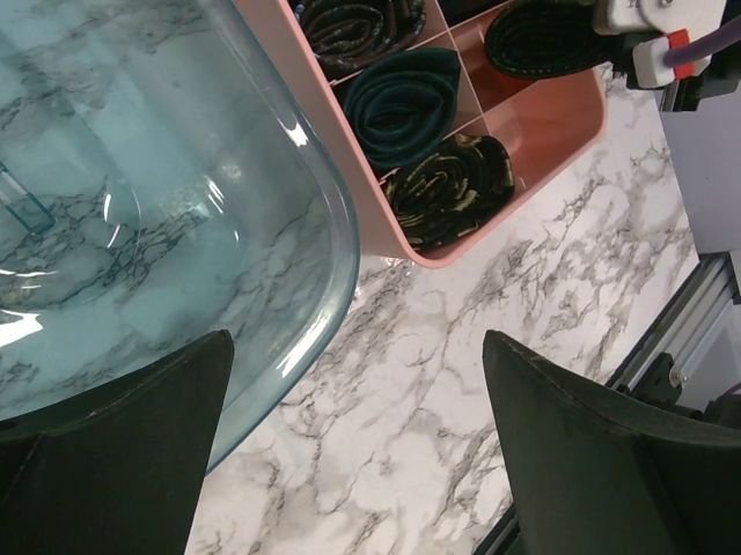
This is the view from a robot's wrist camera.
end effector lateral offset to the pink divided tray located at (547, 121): Right 16.0 centimeters.
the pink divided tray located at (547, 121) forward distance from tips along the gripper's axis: 28.4 centimeters.
